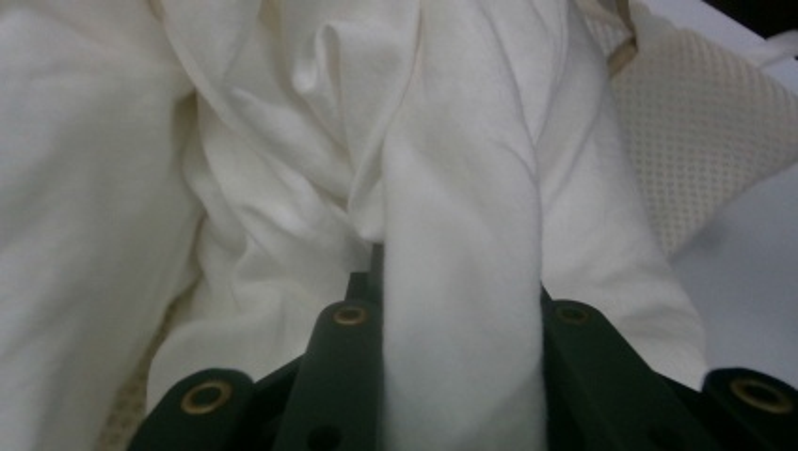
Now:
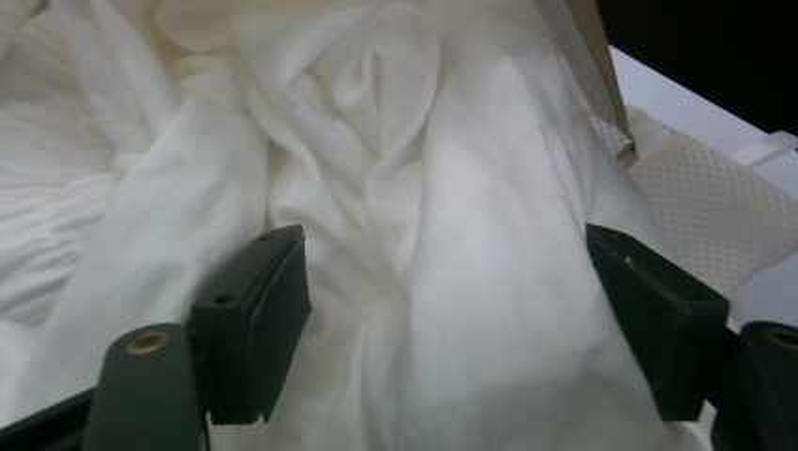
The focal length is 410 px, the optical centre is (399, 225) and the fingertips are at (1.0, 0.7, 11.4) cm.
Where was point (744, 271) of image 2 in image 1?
[741, 183]
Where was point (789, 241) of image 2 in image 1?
[793, 148]
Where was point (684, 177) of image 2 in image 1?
[688, 75]
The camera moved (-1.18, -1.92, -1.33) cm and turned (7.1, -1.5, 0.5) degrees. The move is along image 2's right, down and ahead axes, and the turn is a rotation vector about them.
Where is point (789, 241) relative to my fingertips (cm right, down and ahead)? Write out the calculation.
Match in image 1: (793, 148)
Lens distortion: small
Corrected for the turn = (793, 148) rotated by (-7.1, 1.5, -0.5) degrees = (807, 195)
Shift in y = 195 - 241 = -46 px
Pixels from centre = 195 - 225 = -30 px
Depth = (focal length * move down - pixels from centre * move ahead) / shift = (410 * (-1.92) - (-30) * (-1.33)) / (-46) = (-787.2 - 39.9) / (-46) = -827.1 / (-46) = 18.0 cm
Right of the camera ≈ 17.3 cm
Down from the camera ≈ 0.7 cm
Offset = (right, down, depth) - fingertips = (17.3, 0.7, 18.0) - (1.0, 0.7, 11.4) = (16.3, 0.0, 6.6) cm
Between the fingers? no
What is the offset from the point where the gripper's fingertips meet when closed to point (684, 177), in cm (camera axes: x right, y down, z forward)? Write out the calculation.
Match in image 1: (688, 75)
Lens distortion: small
Corrected for the turn = (688, 75) rotated by (-7.1, 1.5, -0.5) degrees = (692, 126)
Shift in y = 126 - 177 = -51 px
Pixels from centre = 126 - 225 = -99 px
Depth = (focal length * move down - pixels from centre * move ahead) / shift = (410 * (-1.92) - (-99) * (-1.33)) / (-51) = (-787.2 - 131.67) / (-51) = -918.87 / (-51) = 18.0 cm
Right of the camera = (x - centre x) * depth / focal length = (684 - 399) * 18.0 / 410 = 12.5 cm
Down from the camera = (y - centre y) * depth / focal length = (177 - 225) * 18.0 / 410 = -2.1 cm
Offset = (right, down, depth) - fingertips = (12.5, -2.1, 18.0) - (1.0, 0.7, 11.4) = (11.5, -2.8, 6.6) cm
Between the fingers? no
